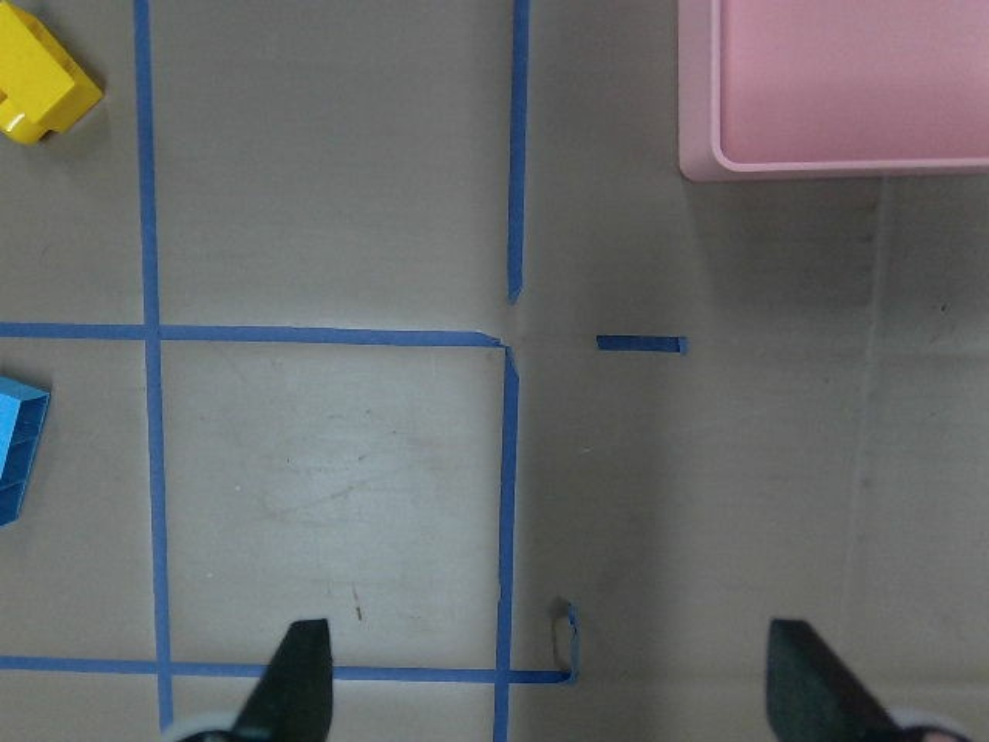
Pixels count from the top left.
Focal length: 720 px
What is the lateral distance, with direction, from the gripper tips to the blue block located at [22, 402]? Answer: Left by 31.7 centimeters.
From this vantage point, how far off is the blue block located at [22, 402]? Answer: 45.4 centimeters.
